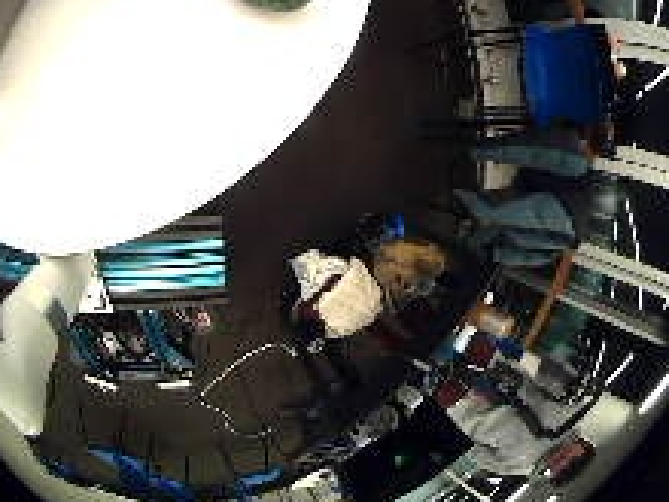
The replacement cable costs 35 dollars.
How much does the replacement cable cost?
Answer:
The replacement cable costs 35 dollars.
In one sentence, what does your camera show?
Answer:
It shows a distorted, sideways view of a cluttered room with a dark floor, blue seating and a large bright white surface close to the camera.
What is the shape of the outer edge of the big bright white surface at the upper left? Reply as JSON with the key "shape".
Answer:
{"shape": "curved"}
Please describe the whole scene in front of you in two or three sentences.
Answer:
The view is a tilted, wide-angle look at a cluttered indoor room with a dark floor. A big bright white surface fills the upper left, and a blue chair is at the upper right. Cloth-like items, a pale cord and assorted clutter are spread across the middle and lower parts of the view.
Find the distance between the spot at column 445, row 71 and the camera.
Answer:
51.1 inches.
